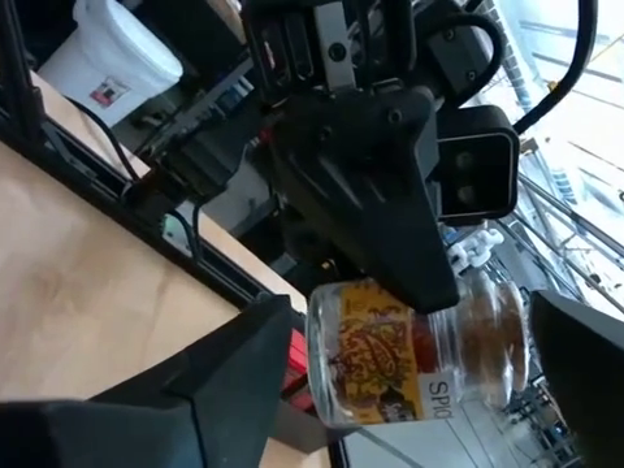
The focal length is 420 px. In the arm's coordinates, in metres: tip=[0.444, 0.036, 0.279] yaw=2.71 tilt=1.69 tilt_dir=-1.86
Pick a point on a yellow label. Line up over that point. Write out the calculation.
Yellow label: pixel (378, 390)
Where the gripper would land: (406, 307)
Gap right in the image ≈ 0.010 m (as if seen from straight overhead; perspective puts the point's pixel left of the landing spot)
Gap up in the image ≈ -0.005 m
Image right, in the arm's axes = (cos(yaw), sin(yaw)) = (cos(2.71), sin(2.71)) = (-0.908, 0.418)
Image up, in the arm's axes = (-sin(yaw), cos(yaw)) = (-0.418, -0.908)
Move = gap right * image right + gap up * image up = 0.010 * (-0.908, 0.418) + (-0.005) * (-0.418, -0.908) = (-0.007, 0.009) m
Target = tip + move = (0.444, 0.036) + (-0.007, 0.009) = (0.437, 0.045) m
Length of the move = sqrt((-0.007)^2 + 0.009^2) = 0.011 m
Lined up before moving (within 0.02 m)? 0.011 < 0.02, so yes
